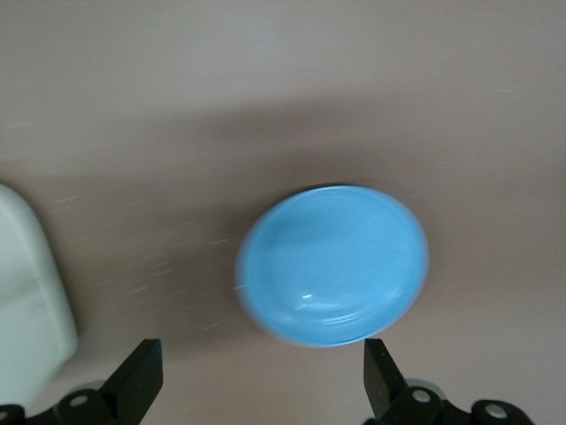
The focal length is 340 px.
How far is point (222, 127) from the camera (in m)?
0.331
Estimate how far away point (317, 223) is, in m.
0.367
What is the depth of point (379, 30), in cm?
30.9
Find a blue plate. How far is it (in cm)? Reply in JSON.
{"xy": [333, 266], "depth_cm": 38.9}
